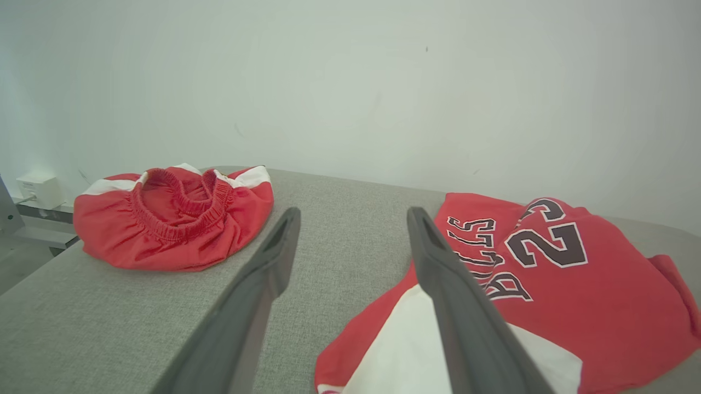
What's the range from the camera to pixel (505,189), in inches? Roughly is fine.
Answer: Roughly 26 inches from the viewpoint.
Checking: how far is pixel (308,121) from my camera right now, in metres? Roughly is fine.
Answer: It's about 0.60 metres away.
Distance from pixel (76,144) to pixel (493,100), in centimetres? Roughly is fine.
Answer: roughly 103 centimetres
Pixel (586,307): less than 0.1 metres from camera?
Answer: no
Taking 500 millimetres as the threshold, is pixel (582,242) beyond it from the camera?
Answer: no
